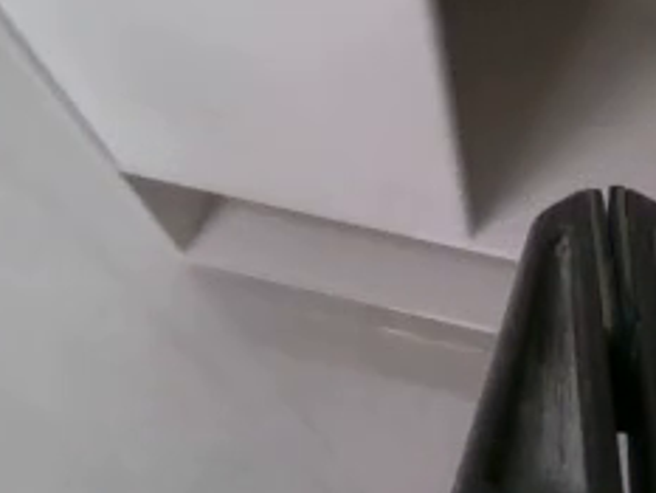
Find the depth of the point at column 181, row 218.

Estimated at 0.941 m.

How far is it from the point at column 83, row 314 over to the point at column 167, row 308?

It's about 0.081 m.

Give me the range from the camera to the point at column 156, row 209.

The depth is 0.903 m.

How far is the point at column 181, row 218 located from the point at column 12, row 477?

It's about 0.272 m.

